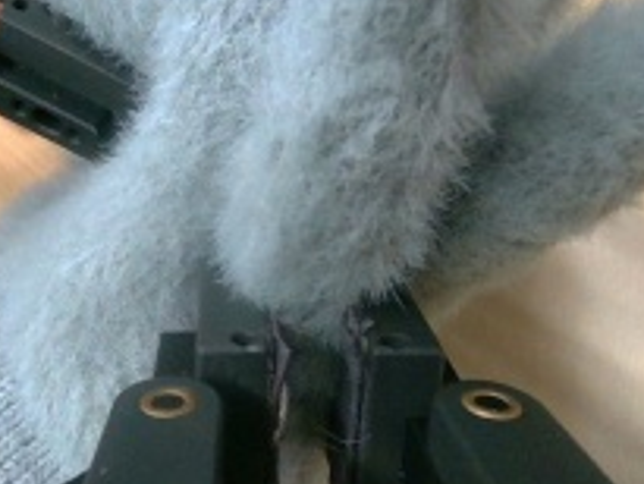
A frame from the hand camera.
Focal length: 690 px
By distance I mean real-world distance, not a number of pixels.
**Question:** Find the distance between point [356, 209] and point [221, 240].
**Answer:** ~0.7 inches

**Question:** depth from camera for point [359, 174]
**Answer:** ~3.1 inches

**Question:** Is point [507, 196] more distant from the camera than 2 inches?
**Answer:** yes

